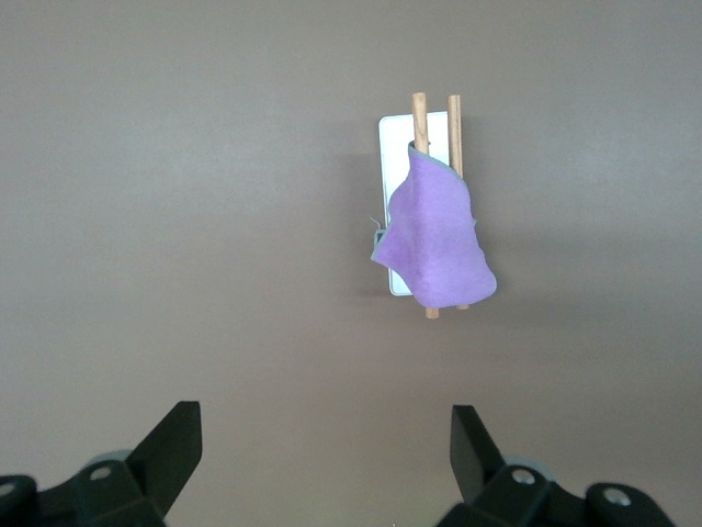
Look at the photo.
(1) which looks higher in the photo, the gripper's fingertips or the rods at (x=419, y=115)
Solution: the rods at (x=419, y=115)
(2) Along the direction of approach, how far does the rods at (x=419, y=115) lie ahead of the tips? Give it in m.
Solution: 0.288 m
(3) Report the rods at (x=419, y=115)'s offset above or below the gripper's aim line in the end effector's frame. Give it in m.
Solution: up 0.193 m
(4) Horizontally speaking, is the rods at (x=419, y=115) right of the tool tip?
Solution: yes
